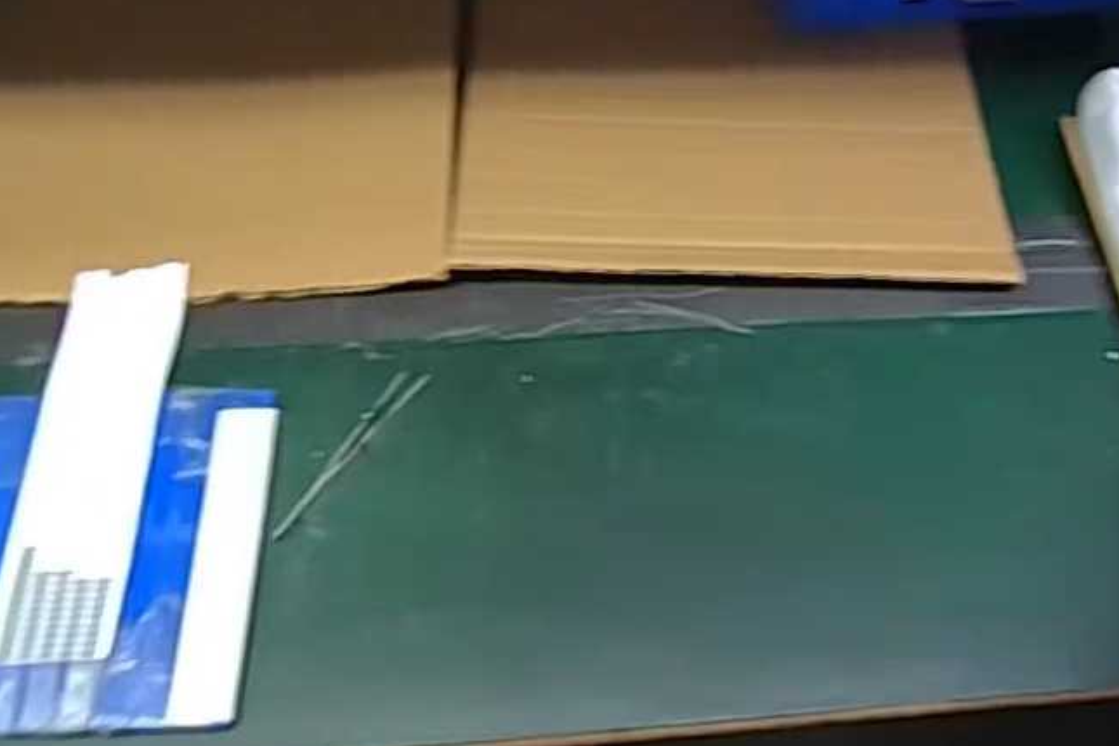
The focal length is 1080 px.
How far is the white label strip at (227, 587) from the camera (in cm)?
60.9
